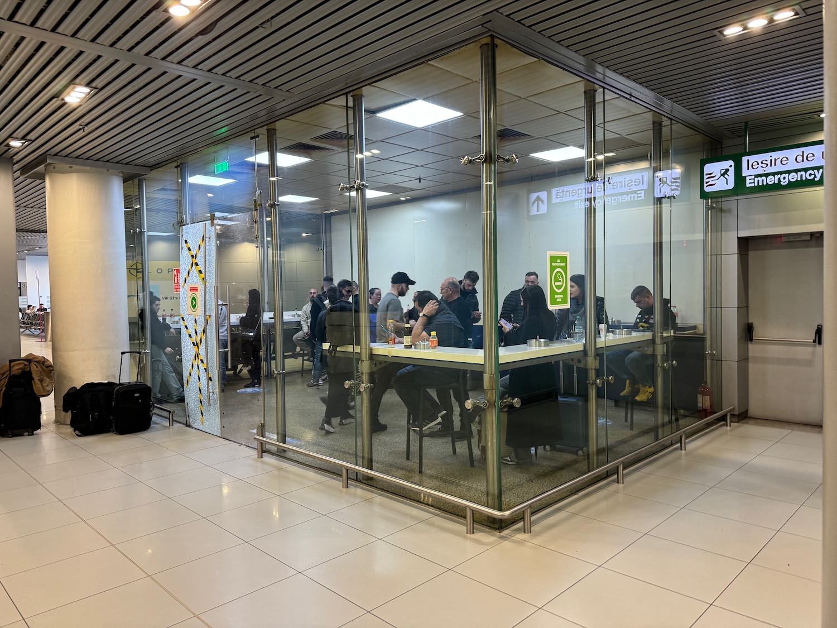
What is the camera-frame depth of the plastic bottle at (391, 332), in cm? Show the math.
Edge pixels: (391, 319), (391, 345)
Real size parallel to the image plane ≈ 19.8 cm
Apparent size = 345 - 319 = 26 px
Focal length ≈ 580 px
Depth = focal length × real size / apparent size = 580 × 19.8 / 26 = 441.7 cm
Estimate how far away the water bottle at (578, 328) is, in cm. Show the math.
Edge pixels: (577, 317), (578, 342)
Real size parallel to the image plane ≈ 19.7 cm
Apparent size = √((578 - 577)² + (342 - 317)²) = 25 px
Depth = focal length × real size / apparent size = 580 × 19.7 / 25 = 457.0 cm
